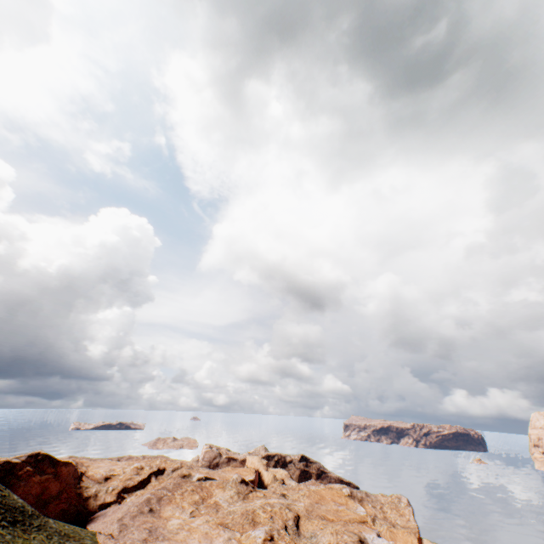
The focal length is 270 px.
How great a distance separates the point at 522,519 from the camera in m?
74.5

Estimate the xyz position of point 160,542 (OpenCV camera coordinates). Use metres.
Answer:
(-12.12, 29.36, 29.50)

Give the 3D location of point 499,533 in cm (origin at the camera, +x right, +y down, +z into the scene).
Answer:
(5475, 6294, 6550)

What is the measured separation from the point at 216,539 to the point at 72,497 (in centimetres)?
2668

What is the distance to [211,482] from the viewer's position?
54094mm

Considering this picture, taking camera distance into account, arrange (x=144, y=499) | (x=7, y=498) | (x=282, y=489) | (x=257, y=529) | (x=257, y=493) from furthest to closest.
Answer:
(x=282, y=489) → (x=257, y=493) → (x=144, y=499) → (x=257, y=529) → (x=7, y=498)

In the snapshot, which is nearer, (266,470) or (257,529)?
(257,529)

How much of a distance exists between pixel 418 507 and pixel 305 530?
219 feet

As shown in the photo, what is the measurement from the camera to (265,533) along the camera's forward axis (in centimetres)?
3266

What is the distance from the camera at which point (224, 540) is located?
1261 inches

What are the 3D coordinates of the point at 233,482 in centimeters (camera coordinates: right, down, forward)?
(-747, 4065, 5256)

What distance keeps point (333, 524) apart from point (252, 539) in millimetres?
11253

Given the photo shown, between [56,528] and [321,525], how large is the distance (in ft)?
102

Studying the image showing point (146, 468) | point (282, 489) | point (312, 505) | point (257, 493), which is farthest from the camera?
point (146, 468)

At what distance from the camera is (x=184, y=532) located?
32844 mm

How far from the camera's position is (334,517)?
41875 mm

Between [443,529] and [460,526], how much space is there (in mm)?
5925

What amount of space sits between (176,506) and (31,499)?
63.6 feet

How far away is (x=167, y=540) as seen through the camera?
99.5ft

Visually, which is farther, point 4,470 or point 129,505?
point 129,505

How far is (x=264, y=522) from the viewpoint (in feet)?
117

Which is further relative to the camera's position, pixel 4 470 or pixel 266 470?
pixel 266 470

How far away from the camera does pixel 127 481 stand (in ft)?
180
